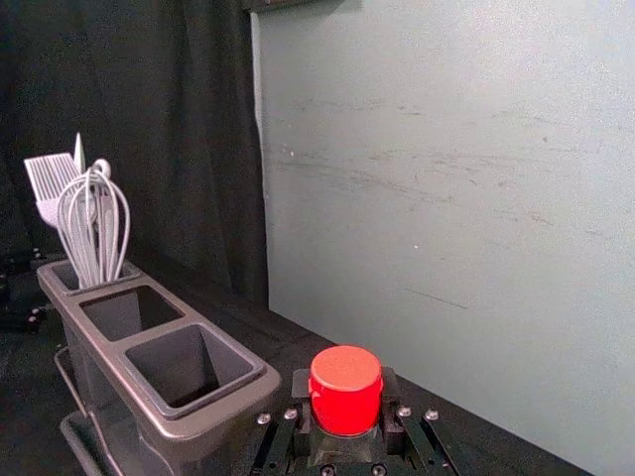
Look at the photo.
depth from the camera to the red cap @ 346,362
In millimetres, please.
Looks like 140 mm.
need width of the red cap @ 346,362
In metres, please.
0.025 m wide.
